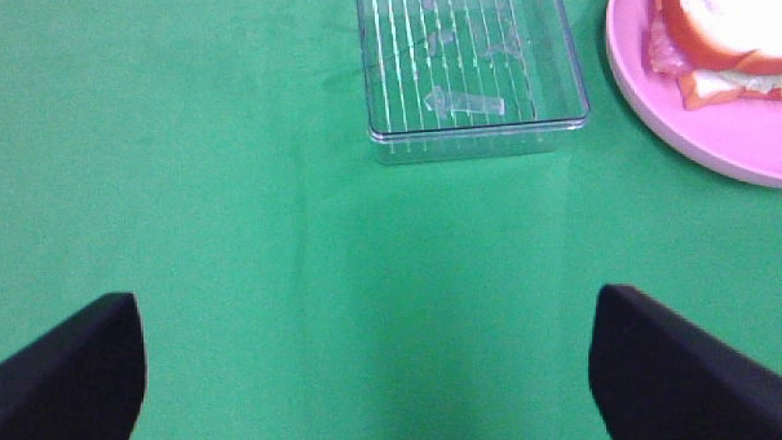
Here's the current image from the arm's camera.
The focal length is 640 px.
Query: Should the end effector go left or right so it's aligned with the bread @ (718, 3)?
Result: right
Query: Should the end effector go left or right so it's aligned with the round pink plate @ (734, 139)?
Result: right
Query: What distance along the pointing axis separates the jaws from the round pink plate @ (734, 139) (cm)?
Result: approx. 29.7 cm
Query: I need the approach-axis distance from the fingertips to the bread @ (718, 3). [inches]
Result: approx. 12.5 in
